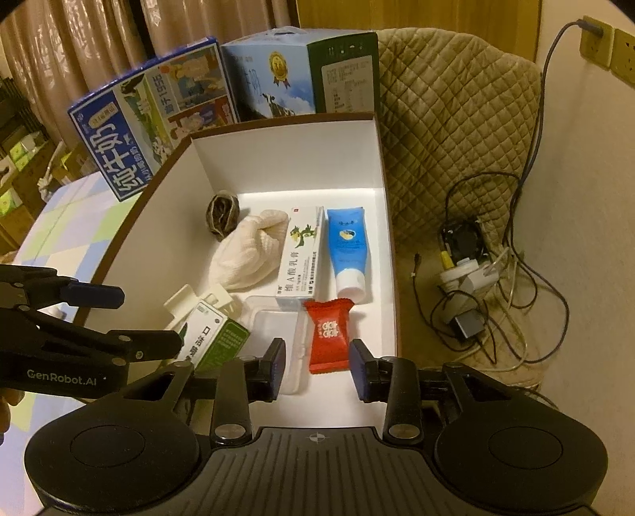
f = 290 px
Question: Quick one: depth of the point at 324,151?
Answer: ~35.9 centimetres.

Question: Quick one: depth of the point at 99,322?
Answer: ~21.0 centimetres.

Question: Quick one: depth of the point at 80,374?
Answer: ~8.9 centimetres.

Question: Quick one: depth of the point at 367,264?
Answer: ~32.6 centimetres.

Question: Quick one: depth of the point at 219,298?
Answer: ~29.2 centimetres.

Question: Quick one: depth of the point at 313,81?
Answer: ~31.7 centimetres.

